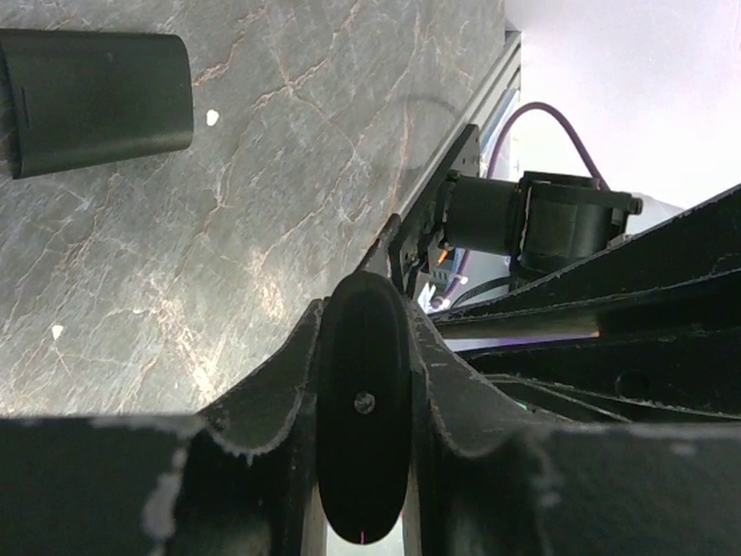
**Question:** The small black cover at pixel (100,83) less wide than 0.64 inches? Yes or no?
**Answer:** No

**Question:** Depth of the small black cover at pixel (100,83) from the viewer? [inches]
**Answer:** 6.7 inches

